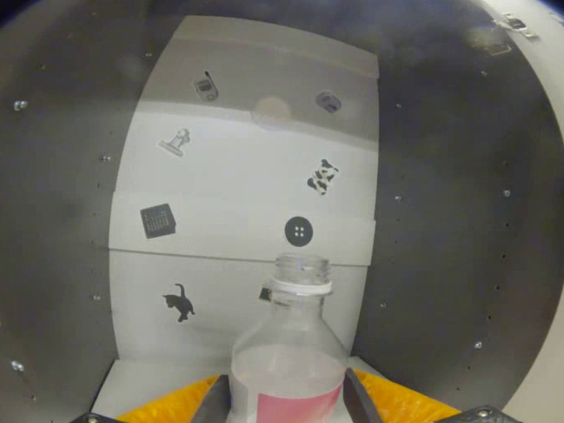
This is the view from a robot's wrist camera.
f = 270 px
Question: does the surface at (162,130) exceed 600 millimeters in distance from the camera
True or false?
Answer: False

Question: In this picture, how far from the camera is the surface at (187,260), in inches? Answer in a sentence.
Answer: Looking through the camera, the surface at (187,260) is about 12 inches away.

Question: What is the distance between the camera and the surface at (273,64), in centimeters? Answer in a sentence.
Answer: The depth of the surface at (273,64) is 35 centimeters.

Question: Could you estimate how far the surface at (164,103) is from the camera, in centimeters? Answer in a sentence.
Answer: In camera coordinates, the surface at (164,103) has a depth of 30 centimeters.

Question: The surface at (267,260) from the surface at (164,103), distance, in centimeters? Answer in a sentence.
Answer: Between the surface at (267,260) and the surface at (164,103), the distance is 27 centimeters.

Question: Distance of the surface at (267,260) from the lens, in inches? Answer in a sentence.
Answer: The distance between the lens and the surface at (267,260) is 13 inches.

